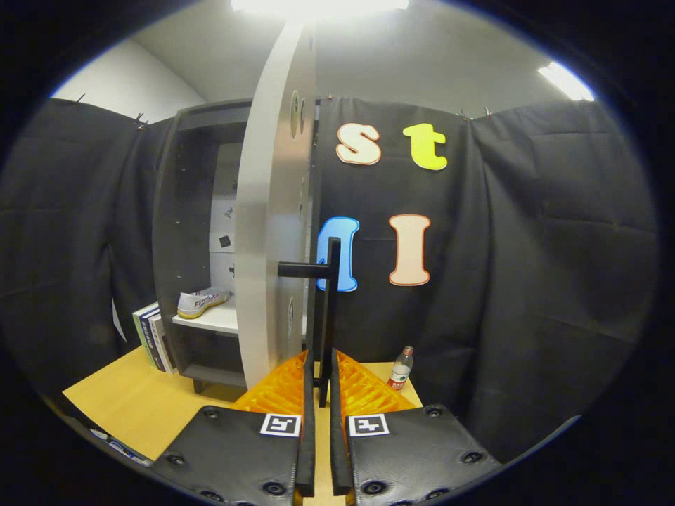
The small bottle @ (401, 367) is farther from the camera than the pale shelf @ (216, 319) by 102 mm.
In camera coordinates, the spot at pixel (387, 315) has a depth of 842 mm.
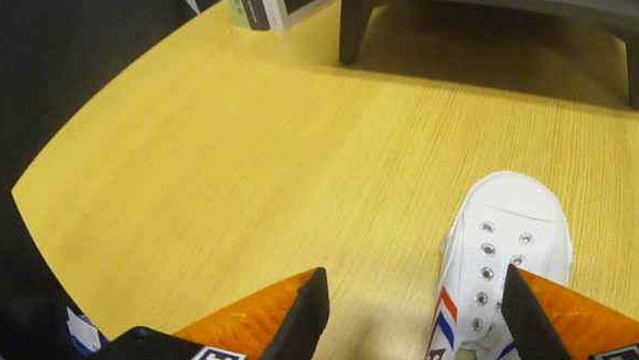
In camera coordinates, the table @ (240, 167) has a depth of 336 mm.
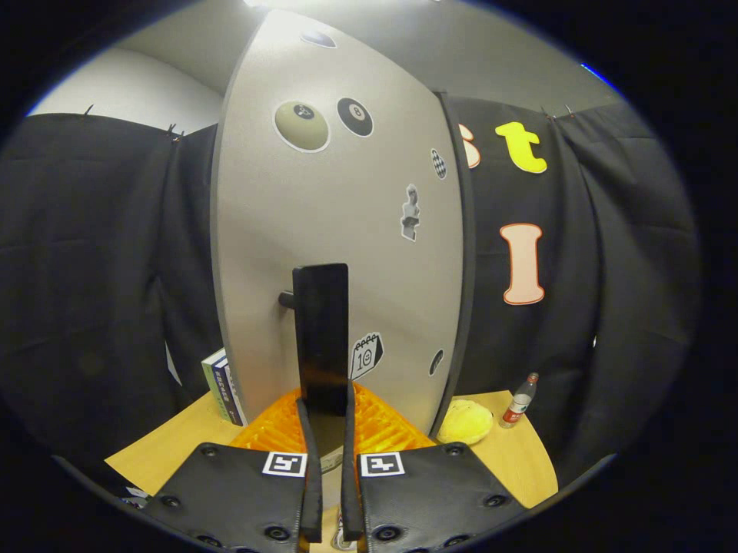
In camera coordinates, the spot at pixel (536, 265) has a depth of 711 mm.
